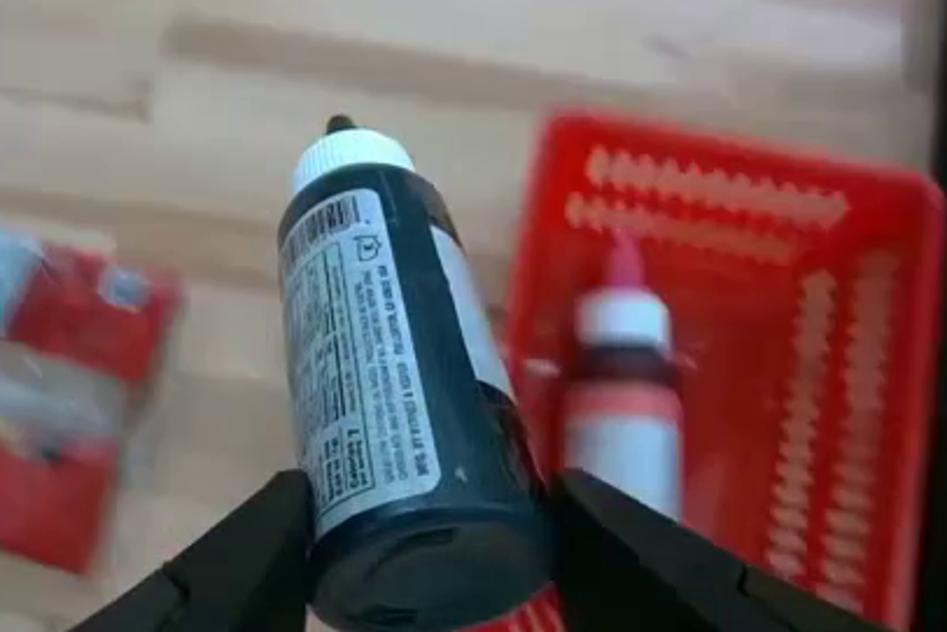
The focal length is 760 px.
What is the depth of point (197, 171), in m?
0.28
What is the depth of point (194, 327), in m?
0.27
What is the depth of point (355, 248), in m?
0.13
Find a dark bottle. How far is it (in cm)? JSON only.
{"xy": [400, 411], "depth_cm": 10.5}
